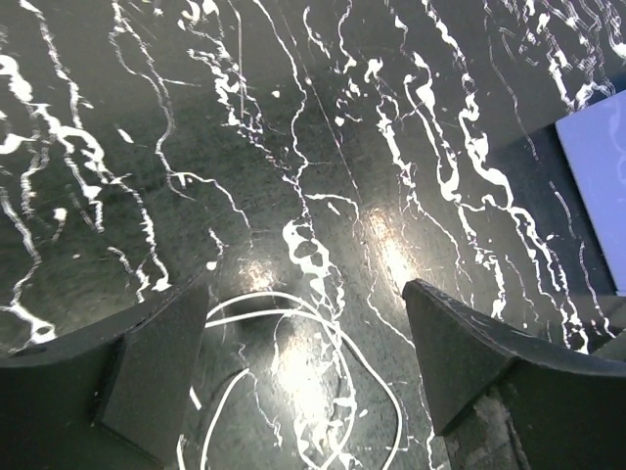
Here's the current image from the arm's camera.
Question: Is the spot at 502,70 set back farther from the camera than the spot at 215,255? True or false?
Answer: True

Question: Can you tell me which is farther away, the spot at 429,331 or the spot at 317,258?
Answer: spot at 317,258

Question: Tell me the distance from the camera to the spot at 198,224. Report lengths in cm.
Answer: 24.0

Question: how far is it the spot at 502,70 to the spot at 532,234
Report lengths in cm.
Answer: 14.4

Question: Give the 3D distance separating the spot at 429,331 and the spot at 317,258. Report lengths in cm.
Answer: 14.3

Question: Depth to the spot at 532,234, please. Report lengths in cm.
Answer: 31.6

Question: Calculate the distance from the spot at 376,399 to the spot at 215,255. Report lengths in cm.
Answer: 14.6

